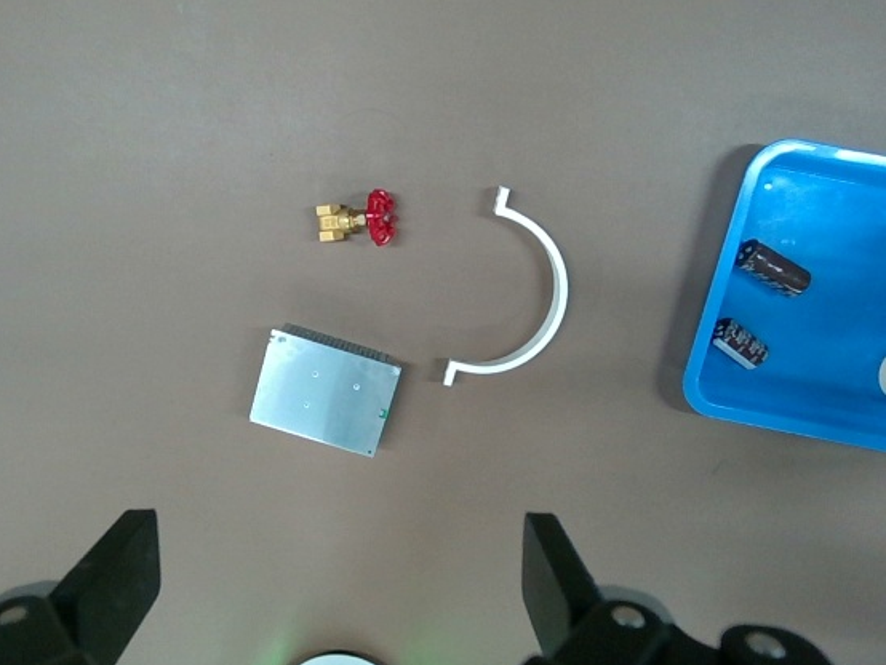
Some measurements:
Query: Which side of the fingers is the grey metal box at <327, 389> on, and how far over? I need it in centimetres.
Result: Left by 4 cm
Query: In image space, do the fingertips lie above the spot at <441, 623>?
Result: Yes
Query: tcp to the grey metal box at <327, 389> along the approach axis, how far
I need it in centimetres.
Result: 44 cm
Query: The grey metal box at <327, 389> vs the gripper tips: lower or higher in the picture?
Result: Higher
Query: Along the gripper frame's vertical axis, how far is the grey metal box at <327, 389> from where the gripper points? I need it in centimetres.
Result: Down by 5 cm
